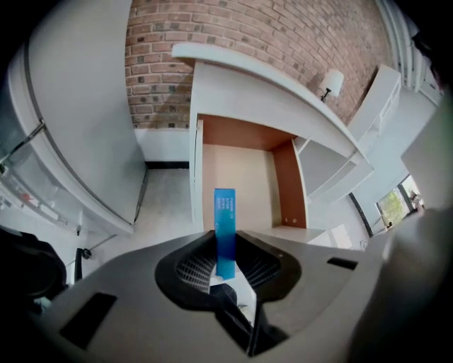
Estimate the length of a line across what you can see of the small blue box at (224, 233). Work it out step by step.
Real size ≈ 2.0 cm
Opposite edges: (215, 233), (235, 233)
Size in the image = 235 - 215 = 20 px
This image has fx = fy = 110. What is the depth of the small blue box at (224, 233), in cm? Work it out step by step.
Distance = focal length × real size / size in the image = 110 × 2.0 / 20 = 11.0 cm
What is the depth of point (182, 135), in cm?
71.8
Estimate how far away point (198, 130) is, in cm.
20.1
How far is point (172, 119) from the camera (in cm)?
63.3
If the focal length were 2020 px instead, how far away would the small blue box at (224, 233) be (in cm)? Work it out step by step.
Distance = focal length × real size / size in the image = 2020 × 2.0 / 20 = 202.0 cm
